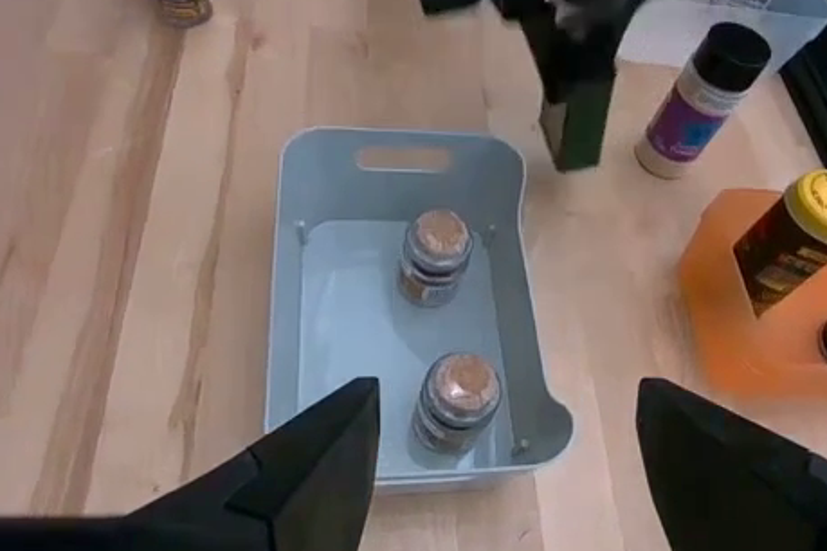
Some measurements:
Q: Please say distance from gripper finger tip until the orange bin at pixel (721, 325).
A: About 11.6 inches.
